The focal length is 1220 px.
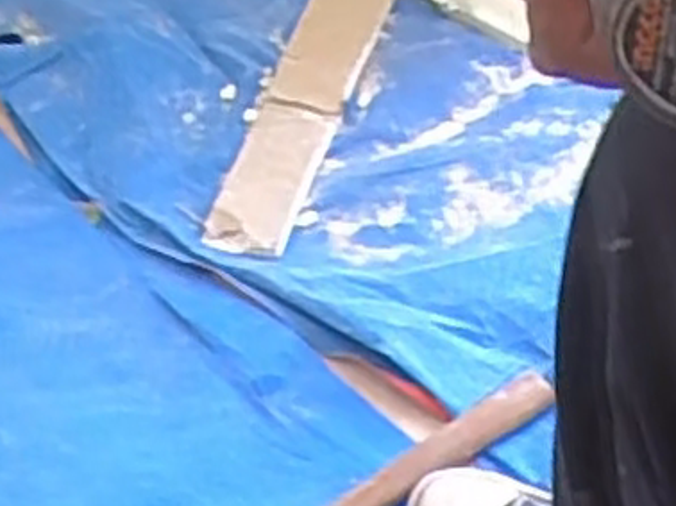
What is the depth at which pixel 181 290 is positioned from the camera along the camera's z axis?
0.969 metres

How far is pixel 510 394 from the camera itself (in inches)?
34.29

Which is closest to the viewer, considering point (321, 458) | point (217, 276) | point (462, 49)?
point (321, 458)

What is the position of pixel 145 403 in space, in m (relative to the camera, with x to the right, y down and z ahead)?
(-0.145, 0.113, 0.911)

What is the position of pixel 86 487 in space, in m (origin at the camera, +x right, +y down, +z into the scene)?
(-0.181, 0.169, 0.871)

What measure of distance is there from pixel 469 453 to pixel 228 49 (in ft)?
1.586

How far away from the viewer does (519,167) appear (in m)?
1.024

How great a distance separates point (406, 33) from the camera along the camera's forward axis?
44.75 inches

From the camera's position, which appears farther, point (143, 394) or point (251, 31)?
point (251, 31)

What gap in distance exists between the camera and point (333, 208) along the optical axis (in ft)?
3.346

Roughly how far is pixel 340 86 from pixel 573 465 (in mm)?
652

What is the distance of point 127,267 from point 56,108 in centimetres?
19.5

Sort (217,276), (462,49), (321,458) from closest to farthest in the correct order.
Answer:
(321,458) < (217,276) < (462,49)

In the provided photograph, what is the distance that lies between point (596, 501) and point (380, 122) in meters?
0.592

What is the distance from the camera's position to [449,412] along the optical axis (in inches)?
35.01

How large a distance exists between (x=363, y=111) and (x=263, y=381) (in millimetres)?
290

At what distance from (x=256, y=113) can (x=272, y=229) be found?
0.133m

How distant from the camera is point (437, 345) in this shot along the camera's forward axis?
908mm

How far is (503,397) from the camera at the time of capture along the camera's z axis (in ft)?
2.849

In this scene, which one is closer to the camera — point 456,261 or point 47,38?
point 456,261

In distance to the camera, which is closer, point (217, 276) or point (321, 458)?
point (321, 458)

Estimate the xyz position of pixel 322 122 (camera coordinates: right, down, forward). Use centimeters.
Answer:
(-1.4, -11.5, 107.6)

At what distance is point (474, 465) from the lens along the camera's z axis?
85.1 cm
